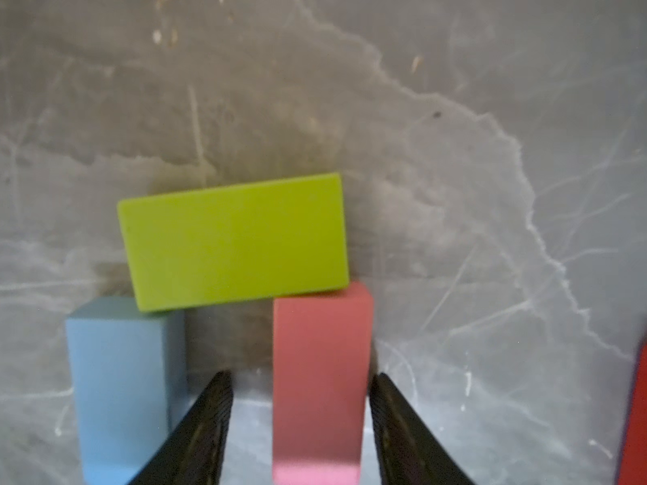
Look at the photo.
How much should the end effector move right or left, up or down, and forward or back to get to the pink block located at [320, 369]? Right by 7 millimeters; up by 18 millimeters; back by 7 millimeters.
Please find the distance between the green block located at [234, 241] and the gripper's fingertips. 56 millimeters.
How far should you strafe to line up with the light blue block located at [121, 378]? Left by 53 millimeters.
How far is the light blue block located at [121, 378] from me, looking through this camera? 81 millimeters.
